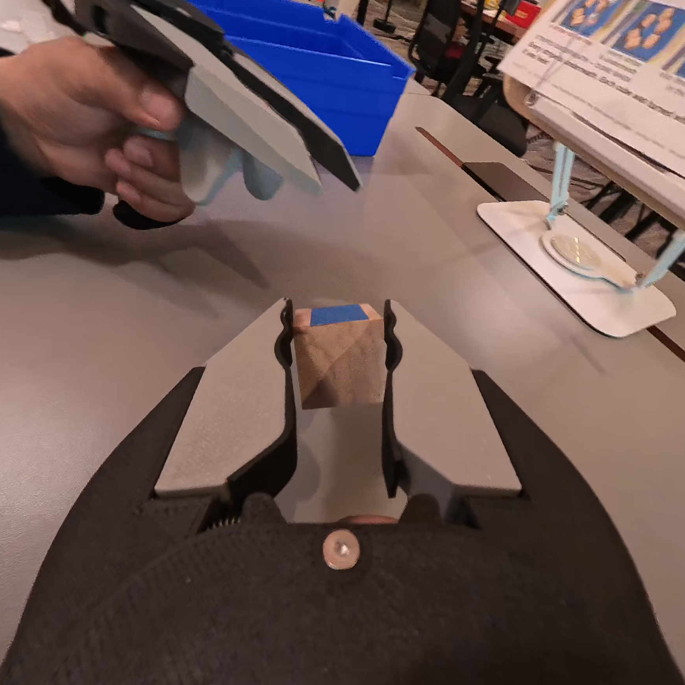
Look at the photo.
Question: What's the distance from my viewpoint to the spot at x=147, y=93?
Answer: From where the picture was taken, the spot at x=147, y=93 is about 134 millimeters away.

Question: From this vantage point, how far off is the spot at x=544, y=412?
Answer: The camera sees the spot at x=544, y=412 at a depth of 244 millimeters.

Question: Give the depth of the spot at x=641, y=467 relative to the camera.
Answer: The image puts the spot at x=641, y=467 at a depth of 236 millimeters.

